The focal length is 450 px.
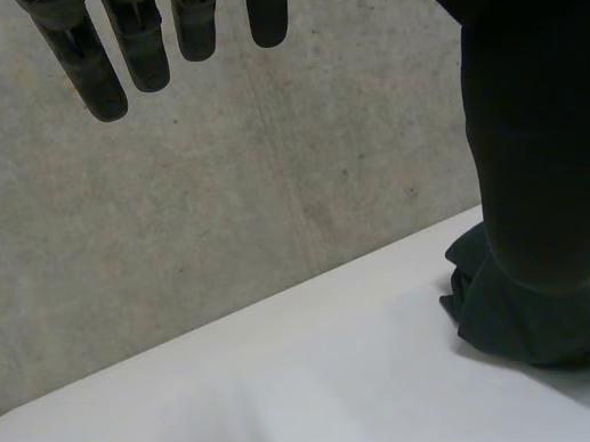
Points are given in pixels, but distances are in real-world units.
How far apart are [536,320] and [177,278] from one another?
499 millimetres

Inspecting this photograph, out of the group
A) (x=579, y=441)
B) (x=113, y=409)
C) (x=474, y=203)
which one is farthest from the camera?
(x=474, y=203)

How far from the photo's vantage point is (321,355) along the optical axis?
21.39 inches

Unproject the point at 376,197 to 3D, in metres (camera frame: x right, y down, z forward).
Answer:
(0.141, -0.041, 0.788)

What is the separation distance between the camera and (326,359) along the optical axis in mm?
535

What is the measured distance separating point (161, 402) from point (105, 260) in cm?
22.9

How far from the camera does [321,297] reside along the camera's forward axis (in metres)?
0.691

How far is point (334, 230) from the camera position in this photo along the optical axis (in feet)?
2.540

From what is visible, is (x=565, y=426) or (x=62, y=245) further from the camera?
(x=62, y=245)

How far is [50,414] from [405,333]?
0.497m

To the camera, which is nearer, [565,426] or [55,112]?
[565,426]

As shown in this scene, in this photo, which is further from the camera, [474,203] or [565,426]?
[474,203]

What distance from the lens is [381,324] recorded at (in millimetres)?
569

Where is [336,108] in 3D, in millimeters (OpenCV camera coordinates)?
(67, -184, 732)

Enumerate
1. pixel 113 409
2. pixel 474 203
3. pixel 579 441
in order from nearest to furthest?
1. pixel 579 441
2. pixel 113 409
3. pixel 474 203

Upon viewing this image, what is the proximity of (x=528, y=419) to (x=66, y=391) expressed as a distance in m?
0.611

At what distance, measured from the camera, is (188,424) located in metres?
0.504

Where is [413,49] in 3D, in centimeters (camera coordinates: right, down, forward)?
(20.0, -29.0, 75.6)

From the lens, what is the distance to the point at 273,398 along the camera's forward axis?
499 mm

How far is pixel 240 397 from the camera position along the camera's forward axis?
520mm

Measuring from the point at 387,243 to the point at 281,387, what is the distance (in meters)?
0.383

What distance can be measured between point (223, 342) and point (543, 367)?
41.3 centimetres

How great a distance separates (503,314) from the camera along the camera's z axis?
0.426m
